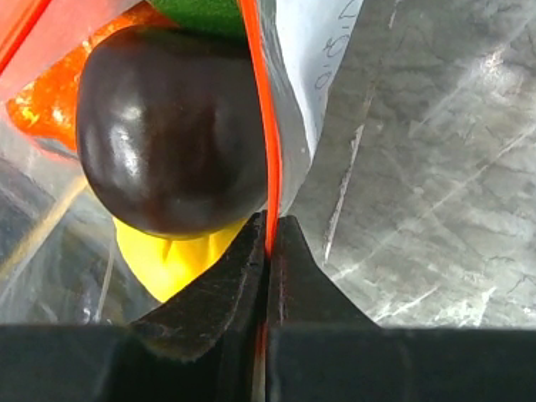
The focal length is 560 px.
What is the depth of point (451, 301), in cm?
25.0
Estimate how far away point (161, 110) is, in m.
0.149
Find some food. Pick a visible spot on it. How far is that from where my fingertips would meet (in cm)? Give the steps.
Where the fingertips would meet: pixel (273, 227), depth ≈ 14.9 cm
Food: pixel (170, 129), depth ≈ 14.9 cm
Ahead = object depth - fingertip depth = 14.9 - 14.9 = 0.0 cm
Right of the fingertips ≈ -2.7 cm
Down from the fingertips ≈ -2.6 cm
Distance = √(ahead² + right² + down²) = √(0.0² + (-2.7)² + (-2.6)²) = 3.7 cm
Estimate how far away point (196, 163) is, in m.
0.153
